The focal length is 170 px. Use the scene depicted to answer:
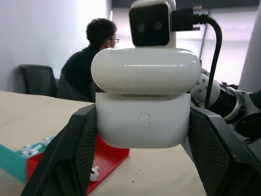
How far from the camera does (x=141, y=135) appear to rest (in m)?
0.09

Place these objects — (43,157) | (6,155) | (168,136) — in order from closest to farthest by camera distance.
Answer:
(43,157) < (168,136) < (6,155)

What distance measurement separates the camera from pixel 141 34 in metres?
0.17

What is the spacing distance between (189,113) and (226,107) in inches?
8.39

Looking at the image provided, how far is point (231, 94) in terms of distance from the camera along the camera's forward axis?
0.880ft

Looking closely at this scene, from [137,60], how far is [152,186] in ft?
0.80

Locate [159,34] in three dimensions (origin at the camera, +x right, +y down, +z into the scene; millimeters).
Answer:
(30, -64, 169)

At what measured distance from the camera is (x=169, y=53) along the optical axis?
0.08 m

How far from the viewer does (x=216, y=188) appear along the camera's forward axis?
0.06m

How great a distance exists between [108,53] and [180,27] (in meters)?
0.11

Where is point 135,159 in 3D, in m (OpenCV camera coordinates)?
(0.009, 0.123, 0.333)

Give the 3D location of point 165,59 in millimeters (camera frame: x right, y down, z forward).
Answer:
(16, -18, 78)

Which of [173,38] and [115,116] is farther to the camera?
[173,38]

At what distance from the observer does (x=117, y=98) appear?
0.09m

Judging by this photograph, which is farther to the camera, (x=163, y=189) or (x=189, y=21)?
(x=163, y=189)

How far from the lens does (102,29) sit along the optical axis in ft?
3.45

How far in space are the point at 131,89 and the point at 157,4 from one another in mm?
117

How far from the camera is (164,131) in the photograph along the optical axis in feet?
0.27

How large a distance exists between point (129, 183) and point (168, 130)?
8.53 inches

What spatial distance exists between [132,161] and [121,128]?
0.26m

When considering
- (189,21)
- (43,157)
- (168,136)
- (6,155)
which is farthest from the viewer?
(6,155)

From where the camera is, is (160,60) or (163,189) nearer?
(160,60)

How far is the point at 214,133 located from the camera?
0.07 metres
